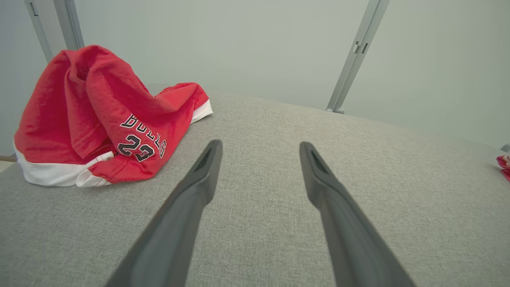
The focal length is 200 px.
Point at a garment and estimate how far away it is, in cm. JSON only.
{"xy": [100, 134], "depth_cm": 21.6}
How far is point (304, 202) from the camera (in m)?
0.230
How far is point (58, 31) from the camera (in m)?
0.584
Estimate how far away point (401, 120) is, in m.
0.817
